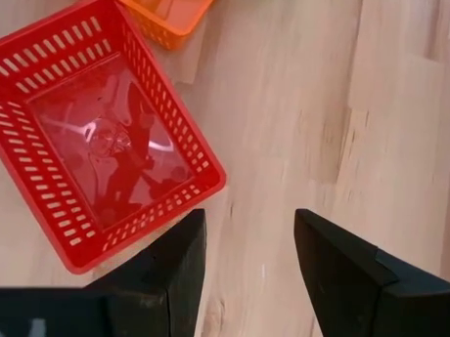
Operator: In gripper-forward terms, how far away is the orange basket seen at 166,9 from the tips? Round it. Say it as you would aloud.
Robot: twenty centimetres
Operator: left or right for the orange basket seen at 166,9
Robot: left
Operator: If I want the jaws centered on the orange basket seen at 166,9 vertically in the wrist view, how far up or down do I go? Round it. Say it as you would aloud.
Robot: up: nine centimetres
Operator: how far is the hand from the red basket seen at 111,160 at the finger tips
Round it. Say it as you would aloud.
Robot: seventeen centimetres
